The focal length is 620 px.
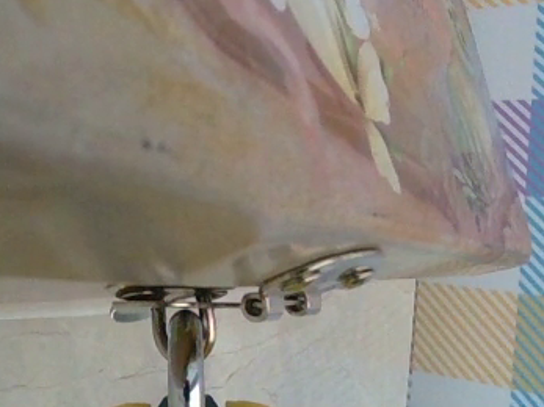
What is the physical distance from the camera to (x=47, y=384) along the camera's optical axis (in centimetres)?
19.7

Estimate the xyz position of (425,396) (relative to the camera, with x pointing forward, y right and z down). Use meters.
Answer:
(0.628, 0.148, 0.190)

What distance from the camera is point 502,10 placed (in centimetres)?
61.0

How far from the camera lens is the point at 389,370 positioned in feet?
1.713

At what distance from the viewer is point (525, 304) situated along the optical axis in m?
0.591

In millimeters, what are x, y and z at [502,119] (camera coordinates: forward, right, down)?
(606, 211, -78)

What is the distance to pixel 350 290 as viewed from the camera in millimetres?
434

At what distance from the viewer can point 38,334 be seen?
0.631 feet

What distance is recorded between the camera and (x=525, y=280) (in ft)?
1.941

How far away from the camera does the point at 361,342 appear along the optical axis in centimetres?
45.8

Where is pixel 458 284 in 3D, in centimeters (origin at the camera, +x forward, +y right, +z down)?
(61.8, 17.6, 7.7)

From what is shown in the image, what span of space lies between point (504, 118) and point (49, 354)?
51.6cm

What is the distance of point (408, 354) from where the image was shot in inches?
22.20
